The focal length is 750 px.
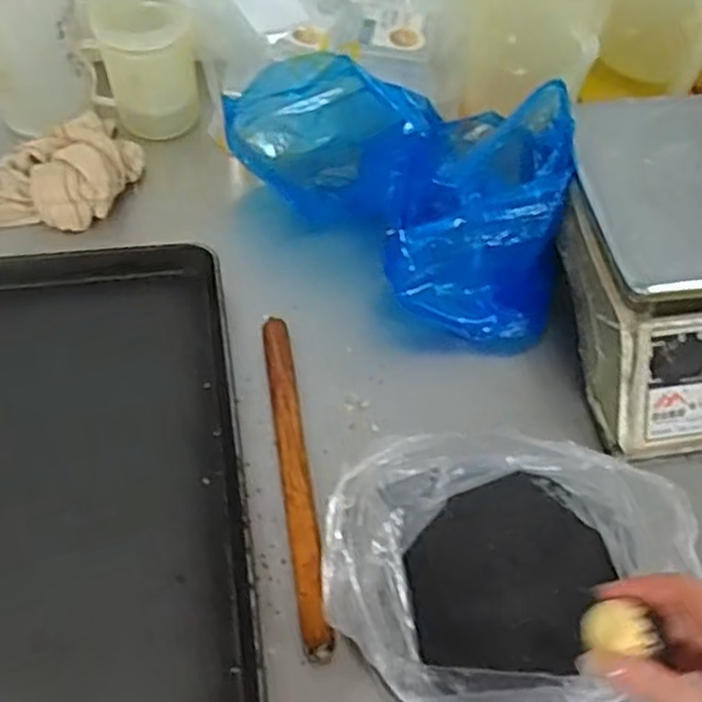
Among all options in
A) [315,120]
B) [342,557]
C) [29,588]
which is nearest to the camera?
[342,557]

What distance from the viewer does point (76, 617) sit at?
557mm

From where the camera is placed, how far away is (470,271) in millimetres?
684

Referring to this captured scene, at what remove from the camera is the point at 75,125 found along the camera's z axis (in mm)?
782

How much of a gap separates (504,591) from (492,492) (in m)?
0.07

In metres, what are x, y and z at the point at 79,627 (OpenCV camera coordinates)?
(-0.202, 0.206, 0.554)

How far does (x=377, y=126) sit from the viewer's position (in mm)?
706

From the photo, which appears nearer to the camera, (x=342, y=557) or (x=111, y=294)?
(x=342, y=557)

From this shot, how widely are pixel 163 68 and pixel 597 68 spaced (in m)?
0.48

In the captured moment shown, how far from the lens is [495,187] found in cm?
69.0

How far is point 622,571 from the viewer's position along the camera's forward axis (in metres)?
0.56

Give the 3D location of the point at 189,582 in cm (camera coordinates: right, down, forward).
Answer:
(-12.4, 17.7, 57.0)

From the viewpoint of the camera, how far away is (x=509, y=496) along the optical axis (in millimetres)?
600

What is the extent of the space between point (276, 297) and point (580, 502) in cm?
33.9

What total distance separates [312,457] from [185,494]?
11.1 centimetres

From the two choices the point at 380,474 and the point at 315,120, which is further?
the point at 315,120

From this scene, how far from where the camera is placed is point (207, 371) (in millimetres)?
671

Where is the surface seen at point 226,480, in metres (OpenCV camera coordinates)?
(-0.103, 0.107, 0.617)

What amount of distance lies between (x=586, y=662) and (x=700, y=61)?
2.007ft

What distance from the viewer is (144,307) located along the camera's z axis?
0.69 metres

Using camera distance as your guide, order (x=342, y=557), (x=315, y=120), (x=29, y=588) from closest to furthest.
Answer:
1. (x=342, y=557)
2. (x=29, y=588)
3. (x=315, y=120)

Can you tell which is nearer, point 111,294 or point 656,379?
point 656,379

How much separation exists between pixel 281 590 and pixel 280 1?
0.53 meters
